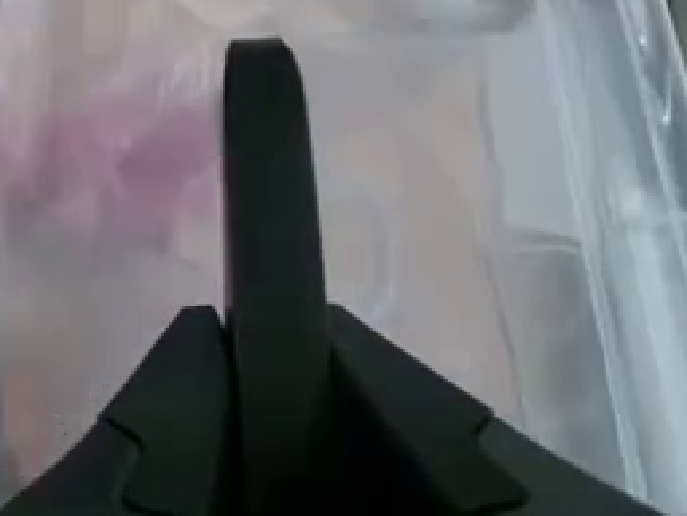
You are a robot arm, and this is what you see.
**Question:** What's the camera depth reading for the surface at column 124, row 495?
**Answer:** Around 60 mm

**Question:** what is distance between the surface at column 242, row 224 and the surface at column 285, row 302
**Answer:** Around 11 mm

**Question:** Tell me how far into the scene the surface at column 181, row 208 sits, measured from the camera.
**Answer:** Around 298 mm

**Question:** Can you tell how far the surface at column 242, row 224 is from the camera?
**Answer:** Around 96 mm

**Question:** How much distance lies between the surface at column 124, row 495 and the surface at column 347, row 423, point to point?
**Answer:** Around 28 mm

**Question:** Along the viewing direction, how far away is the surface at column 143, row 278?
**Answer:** Around 285 mm

